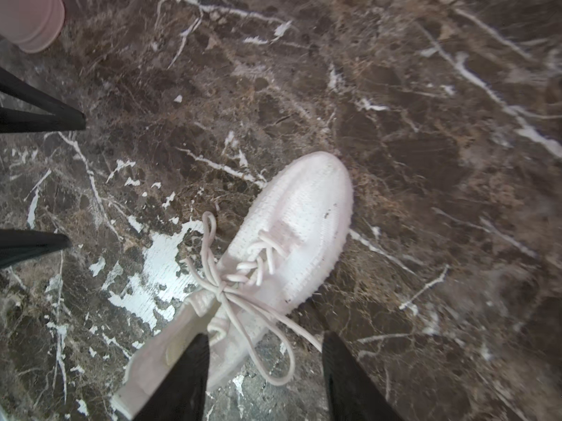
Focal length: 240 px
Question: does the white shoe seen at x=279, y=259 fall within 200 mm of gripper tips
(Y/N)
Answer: Y

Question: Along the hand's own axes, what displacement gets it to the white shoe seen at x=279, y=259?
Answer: 14 mm to the right; 40 mm down; 105 mm forward

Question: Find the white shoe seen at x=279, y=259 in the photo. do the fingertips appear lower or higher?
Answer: lower

